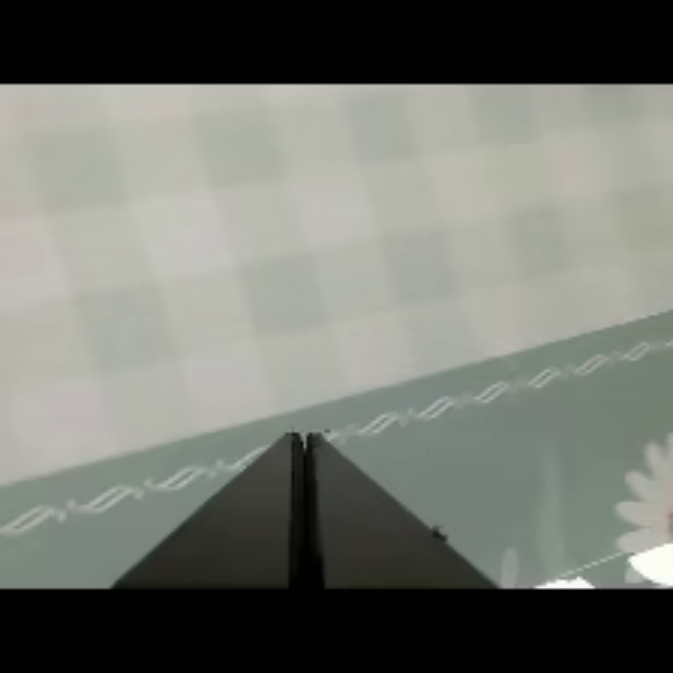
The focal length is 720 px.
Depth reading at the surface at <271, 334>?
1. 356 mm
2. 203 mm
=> 1.
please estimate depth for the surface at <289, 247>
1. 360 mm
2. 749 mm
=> 1.
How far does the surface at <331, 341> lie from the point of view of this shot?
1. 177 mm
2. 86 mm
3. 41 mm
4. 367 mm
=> 4.
